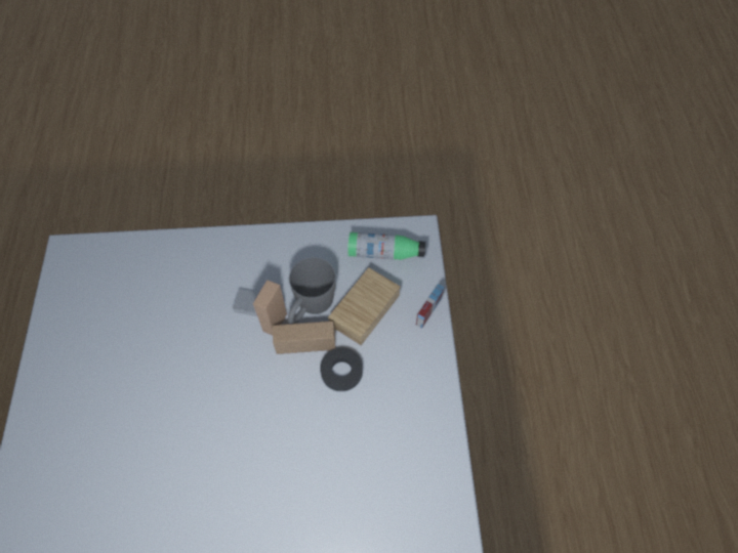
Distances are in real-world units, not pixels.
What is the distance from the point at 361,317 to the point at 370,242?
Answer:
15 centimeters
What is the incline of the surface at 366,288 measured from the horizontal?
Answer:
0°
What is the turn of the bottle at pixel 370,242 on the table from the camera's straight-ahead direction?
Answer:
84°
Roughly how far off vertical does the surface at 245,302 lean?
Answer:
90°
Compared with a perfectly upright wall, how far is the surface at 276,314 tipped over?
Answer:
0°
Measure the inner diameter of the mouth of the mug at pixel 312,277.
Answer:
8 centimeters
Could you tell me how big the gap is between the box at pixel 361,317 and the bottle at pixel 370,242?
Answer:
3 centimeters
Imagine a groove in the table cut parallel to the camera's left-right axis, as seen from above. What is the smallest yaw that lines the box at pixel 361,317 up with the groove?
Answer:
55°
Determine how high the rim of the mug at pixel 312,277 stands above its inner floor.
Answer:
7 centimeters
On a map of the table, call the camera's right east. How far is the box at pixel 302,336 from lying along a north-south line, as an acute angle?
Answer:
86°
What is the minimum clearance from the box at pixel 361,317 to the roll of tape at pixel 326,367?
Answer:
2 centimeters
